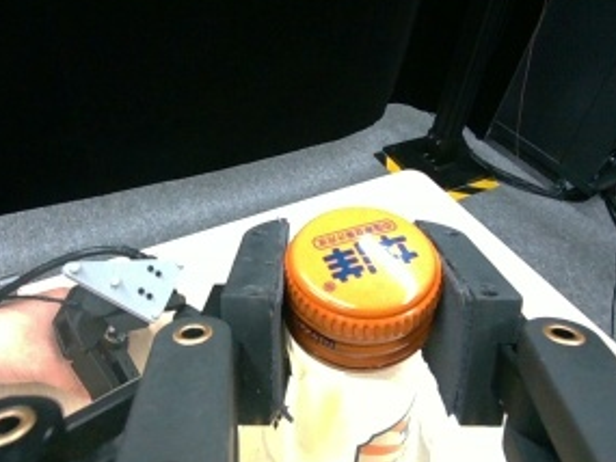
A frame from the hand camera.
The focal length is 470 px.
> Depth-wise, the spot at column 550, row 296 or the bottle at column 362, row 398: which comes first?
bottle at column 362, row 398
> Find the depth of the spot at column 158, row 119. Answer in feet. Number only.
4.2
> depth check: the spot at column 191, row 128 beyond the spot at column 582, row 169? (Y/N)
N
